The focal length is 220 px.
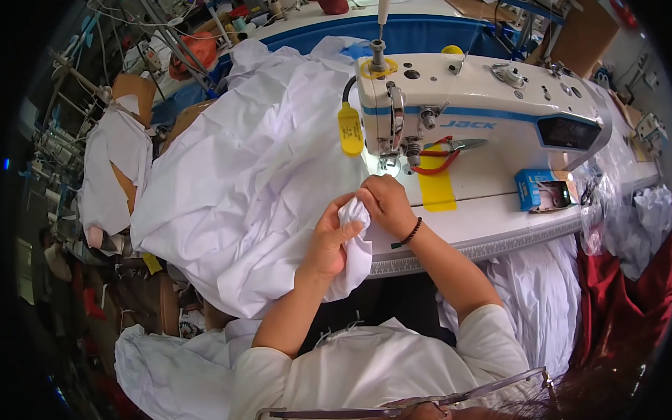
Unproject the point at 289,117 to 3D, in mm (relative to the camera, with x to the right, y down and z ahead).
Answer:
(-114, -225, 505)

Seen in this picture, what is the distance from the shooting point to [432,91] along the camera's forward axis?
0.639 feet

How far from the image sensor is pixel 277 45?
68.8 cm

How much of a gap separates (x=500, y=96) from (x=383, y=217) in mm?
227

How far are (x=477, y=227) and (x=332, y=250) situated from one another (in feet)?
0.87

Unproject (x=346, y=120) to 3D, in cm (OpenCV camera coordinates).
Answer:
(1.2, -10.8, 25.7)

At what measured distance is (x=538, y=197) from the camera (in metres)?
0.30

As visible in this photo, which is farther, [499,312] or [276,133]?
[276,133]

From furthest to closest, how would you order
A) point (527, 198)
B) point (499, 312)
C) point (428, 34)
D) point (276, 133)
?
point (428, 34)
point (276, 133)
point (527, 198)
point (499, 312)

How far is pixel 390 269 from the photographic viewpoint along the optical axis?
0.38m

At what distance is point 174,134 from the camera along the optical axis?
62.6cm

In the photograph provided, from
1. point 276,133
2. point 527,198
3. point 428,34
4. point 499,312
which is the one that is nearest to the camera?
point 499,312

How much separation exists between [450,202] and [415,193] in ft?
0.23

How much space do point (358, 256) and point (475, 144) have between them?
33.6 cm

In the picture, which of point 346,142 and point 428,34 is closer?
point 346,142

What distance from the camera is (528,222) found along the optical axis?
324 millimetres

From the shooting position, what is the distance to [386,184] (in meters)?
0.31

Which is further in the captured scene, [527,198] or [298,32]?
[298,32]

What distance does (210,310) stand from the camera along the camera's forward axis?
596 millimetres

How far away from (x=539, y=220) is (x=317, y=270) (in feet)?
1.48

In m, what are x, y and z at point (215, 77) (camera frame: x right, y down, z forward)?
(-0.531, -0.563, 0.736)

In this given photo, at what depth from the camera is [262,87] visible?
0.57 meters

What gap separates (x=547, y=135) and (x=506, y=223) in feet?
0.64
